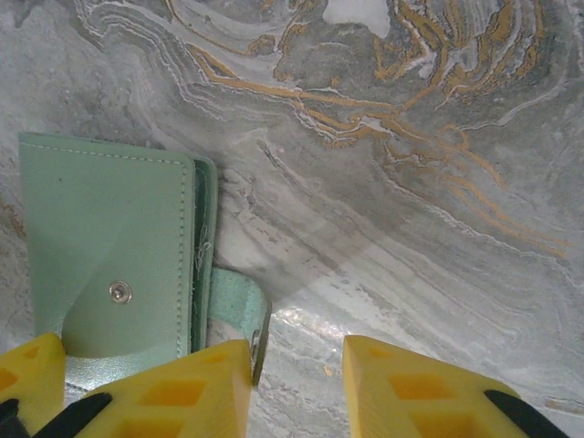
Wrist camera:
the point at (380, 207) camera depth:
11.9cm
range to the point at (391, 130):
11.4cm
distance from camera to the point at (565, 383):
11.5cm
the point at (430, 415) depth:
5.9cm
the point at (172, 97) observed depth:
13.0cm
depth of the point at (235, 45):
12.1cm
